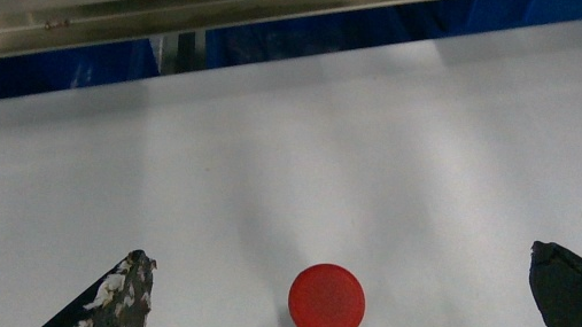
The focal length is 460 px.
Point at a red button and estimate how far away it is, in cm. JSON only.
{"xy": [326, 301], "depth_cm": 22.7}
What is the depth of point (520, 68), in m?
0.409
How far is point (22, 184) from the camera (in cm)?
35.8
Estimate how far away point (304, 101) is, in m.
0.393
